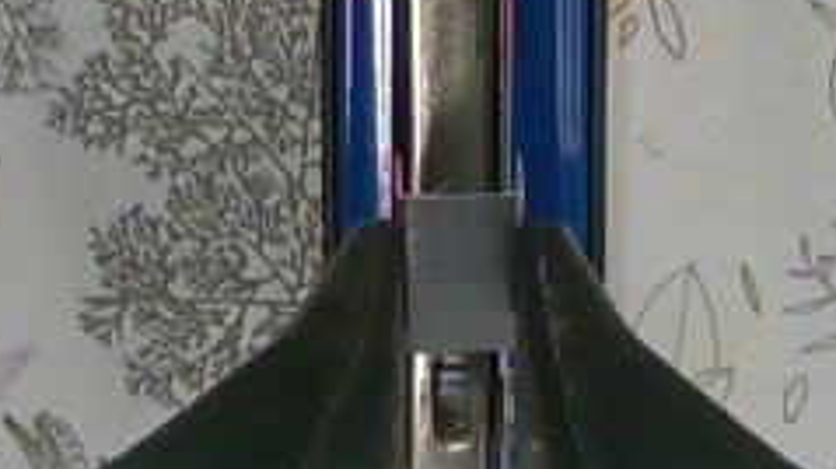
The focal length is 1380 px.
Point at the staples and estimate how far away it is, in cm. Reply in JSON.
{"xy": [459, 264], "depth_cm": 14.6}
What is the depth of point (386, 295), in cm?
11.7
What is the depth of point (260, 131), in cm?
20.2
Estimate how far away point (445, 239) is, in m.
0.147
